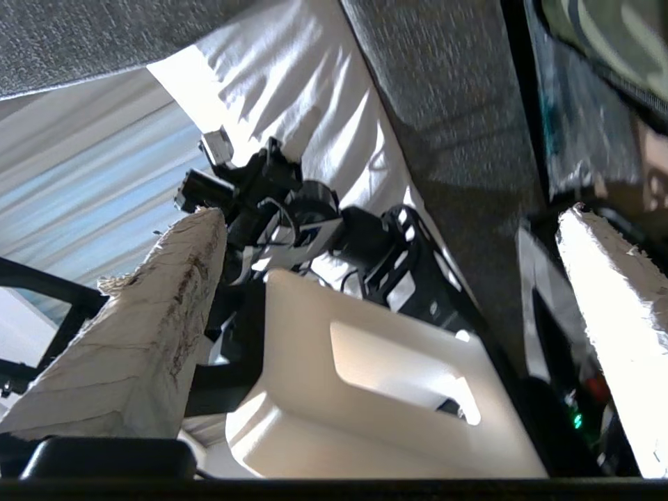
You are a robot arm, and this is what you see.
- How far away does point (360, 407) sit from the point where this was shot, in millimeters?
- approx. 288 mm
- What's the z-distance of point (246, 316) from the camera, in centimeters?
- approx. 29.7 cm
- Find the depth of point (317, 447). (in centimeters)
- approx. 26.3 cm
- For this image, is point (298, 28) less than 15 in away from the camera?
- nope
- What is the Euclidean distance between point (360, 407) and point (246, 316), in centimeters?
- approx. 9.4 cm
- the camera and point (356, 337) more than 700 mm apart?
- nope
